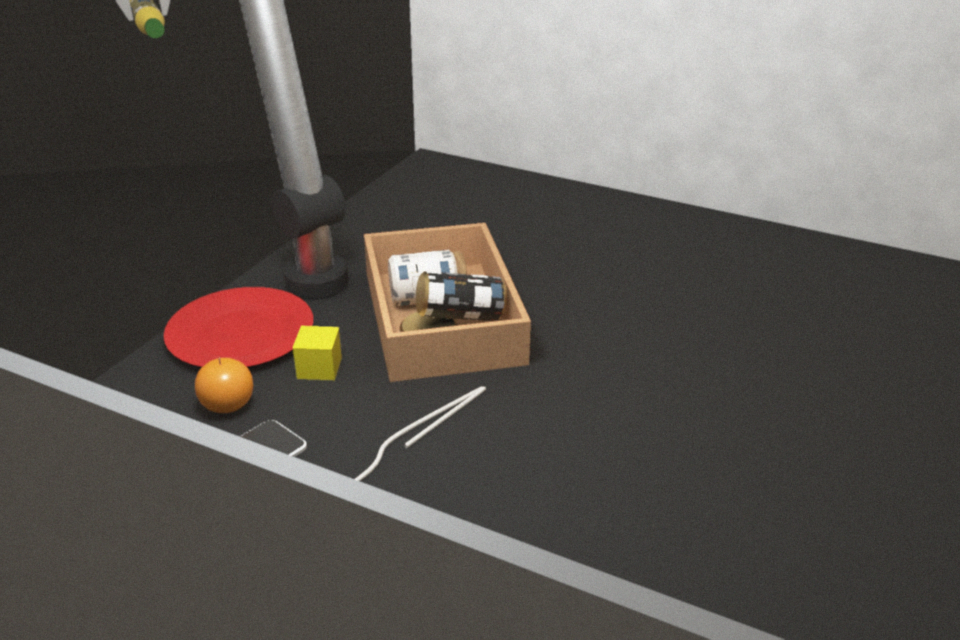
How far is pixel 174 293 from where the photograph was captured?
3016 millimetres

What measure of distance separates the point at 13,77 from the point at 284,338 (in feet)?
9.224

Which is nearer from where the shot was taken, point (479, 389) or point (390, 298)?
point (479, 389)

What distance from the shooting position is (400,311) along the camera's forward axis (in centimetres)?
144.9

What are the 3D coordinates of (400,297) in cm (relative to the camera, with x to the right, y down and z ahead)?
(-12.1, -3.4, 142.2)

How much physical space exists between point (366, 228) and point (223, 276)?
1.564 metres

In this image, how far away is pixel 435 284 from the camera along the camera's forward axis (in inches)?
52.00

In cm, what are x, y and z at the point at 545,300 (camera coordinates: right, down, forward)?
(10.4, -3.1, 148.3)

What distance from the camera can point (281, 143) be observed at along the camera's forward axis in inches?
54.20

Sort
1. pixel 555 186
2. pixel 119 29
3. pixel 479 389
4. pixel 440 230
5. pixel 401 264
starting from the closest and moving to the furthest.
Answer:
pixel 479 389 < pixel 401 264 < pixel 440 230 < pixel 555 186 < pixel 119 29

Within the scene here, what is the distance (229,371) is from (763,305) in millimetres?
820

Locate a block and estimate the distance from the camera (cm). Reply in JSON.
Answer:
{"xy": [317, 353], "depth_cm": 128.2}

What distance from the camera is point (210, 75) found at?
12.082 ft

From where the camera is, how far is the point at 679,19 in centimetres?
160.8

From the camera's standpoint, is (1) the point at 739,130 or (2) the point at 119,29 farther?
(2) the point at 119,29

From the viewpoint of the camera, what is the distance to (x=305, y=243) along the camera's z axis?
1.447 m

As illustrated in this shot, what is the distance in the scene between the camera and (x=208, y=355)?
134.1cm

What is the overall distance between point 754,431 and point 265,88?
83.2 centimetres

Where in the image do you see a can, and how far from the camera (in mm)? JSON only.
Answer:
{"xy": [460, 296], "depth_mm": 1329}
